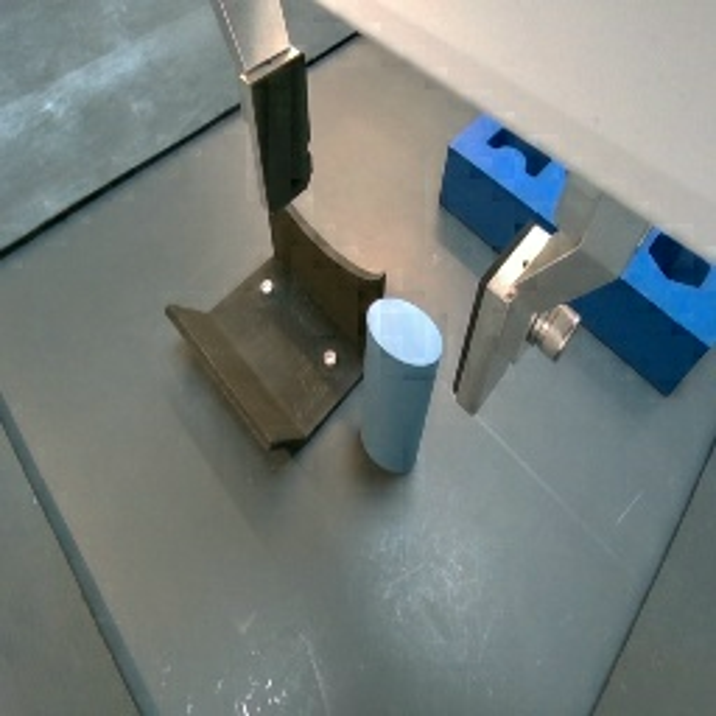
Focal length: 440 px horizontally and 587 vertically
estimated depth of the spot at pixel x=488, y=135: 0.39m
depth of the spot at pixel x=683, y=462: 0.31m
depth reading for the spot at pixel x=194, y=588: 0.27m
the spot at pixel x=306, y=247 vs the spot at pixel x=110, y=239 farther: the spot at pixel x=110, y=239
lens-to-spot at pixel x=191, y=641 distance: 0.26m
